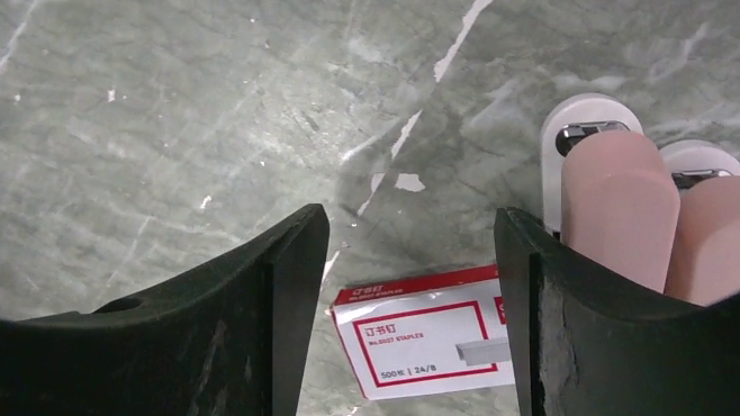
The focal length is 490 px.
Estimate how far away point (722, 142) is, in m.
0.14
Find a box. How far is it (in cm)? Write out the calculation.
Location: (421, 326)
Edges: (412, 278), (430, 393)
Size in pixels = √((430 − 412)² + (393 − 278)²) = 116 px
Actual size ≈ 4.0 cm
Distance from the camera = focal length × actual size ÷ size in pixels = 490 × 4.0 ÷ 116 = 16.9 cm
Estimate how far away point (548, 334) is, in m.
0.08
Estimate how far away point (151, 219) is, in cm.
17.7
